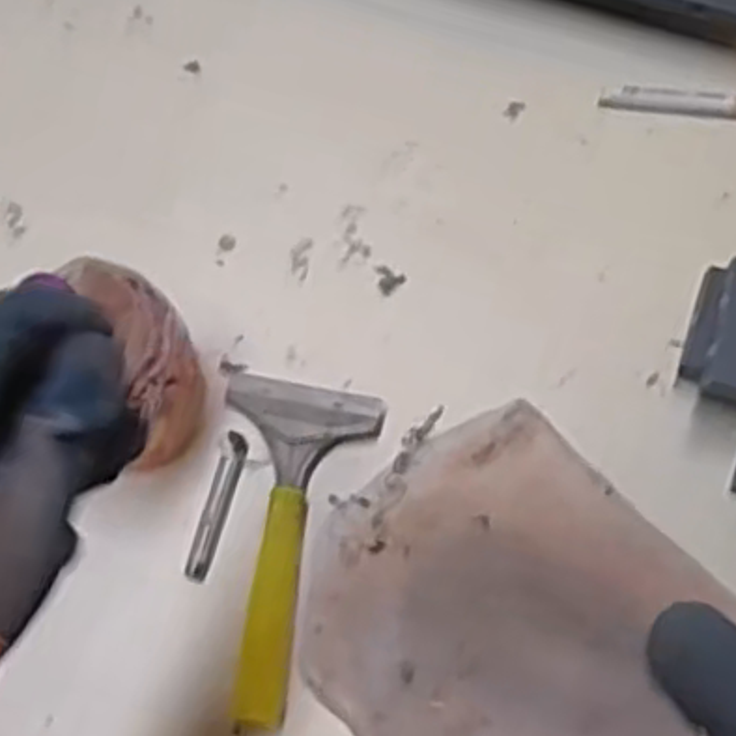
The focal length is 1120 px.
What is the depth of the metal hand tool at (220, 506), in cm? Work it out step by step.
Opposite edges: (239, 432), (193, 582)
Actual size across the line of sight ≈ 9.8 cm
Size in pixels = √((239 - 193)² + (582 - 432)²) = 157 px
Distance = focal length · actual size / size in pixels = 1120 · 9.8 / 157 = 69.9 cm
